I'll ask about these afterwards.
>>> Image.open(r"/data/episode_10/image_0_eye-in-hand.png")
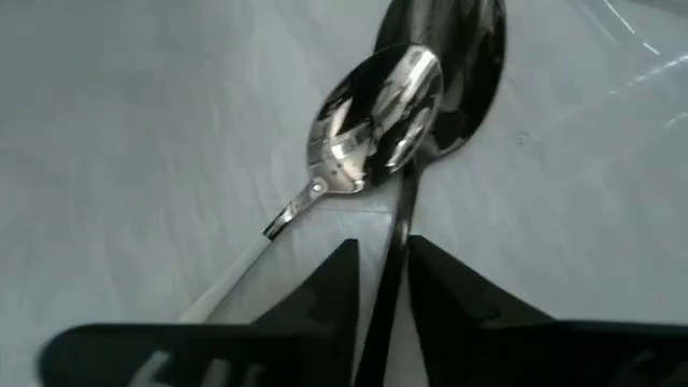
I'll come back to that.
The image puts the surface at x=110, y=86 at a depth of 12.1 centimeters.
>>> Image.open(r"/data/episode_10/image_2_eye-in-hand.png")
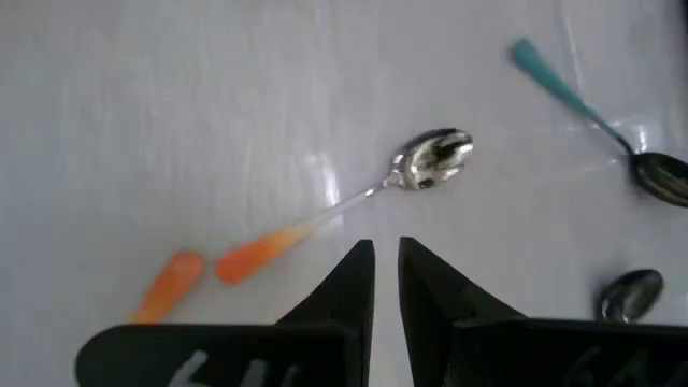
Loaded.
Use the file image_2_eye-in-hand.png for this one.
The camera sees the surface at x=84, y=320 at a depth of 17.2 centimeters.
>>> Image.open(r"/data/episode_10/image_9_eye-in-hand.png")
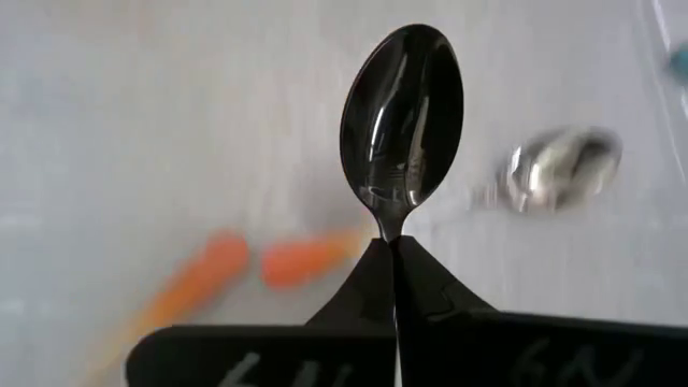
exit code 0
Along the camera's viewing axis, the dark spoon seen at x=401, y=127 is 11.0 centimeters out.
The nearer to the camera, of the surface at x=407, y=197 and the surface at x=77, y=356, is the surface at x=407, y=197.
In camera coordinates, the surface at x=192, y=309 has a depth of 14.0 centimeters.
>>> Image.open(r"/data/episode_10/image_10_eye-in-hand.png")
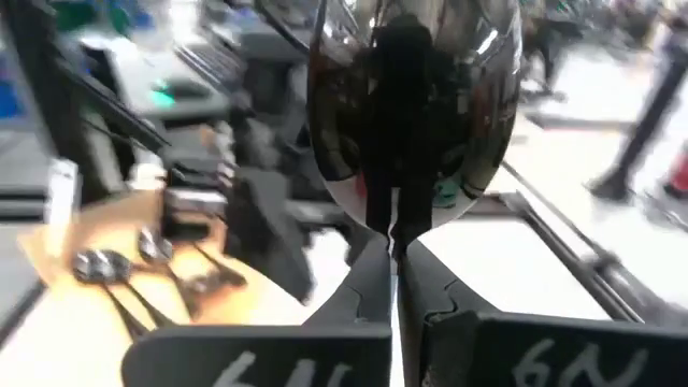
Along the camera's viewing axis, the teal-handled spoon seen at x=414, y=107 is 8.1 centimeters out.
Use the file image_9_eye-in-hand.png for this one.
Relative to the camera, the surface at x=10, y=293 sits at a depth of 13.8 centimeters.
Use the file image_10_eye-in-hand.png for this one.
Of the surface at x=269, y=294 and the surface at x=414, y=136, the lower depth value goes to the surface at x=414, y=136.
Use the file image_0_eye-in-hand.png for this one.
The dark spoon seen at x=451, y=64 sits 10.1 centimeters from the camera.
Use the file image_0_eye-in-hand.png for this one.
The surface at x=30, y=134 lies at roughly 11.7 centimeters from the camera.
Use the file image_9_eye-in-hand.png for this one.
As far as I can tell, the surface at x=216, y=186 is 15.7 centimeters from the camera.
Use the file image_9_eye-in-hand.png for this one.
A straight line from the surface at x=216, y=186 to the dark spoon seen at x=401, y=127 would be 9.1 centimeters long.
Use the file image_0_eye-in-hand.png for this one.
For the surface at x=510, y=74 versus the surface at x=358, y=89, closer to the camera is the surface at x=358, y=89.
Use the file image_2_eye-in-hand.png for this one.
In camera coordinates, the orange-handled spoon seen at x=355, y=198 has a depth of 21.7 centimeters.
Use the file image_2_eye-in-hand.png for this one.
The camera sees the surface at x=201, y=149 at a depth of 19.2 centimeters.
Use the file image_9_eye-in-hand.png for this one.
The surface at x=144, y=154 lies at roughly 15.8 centimeters from the camera.
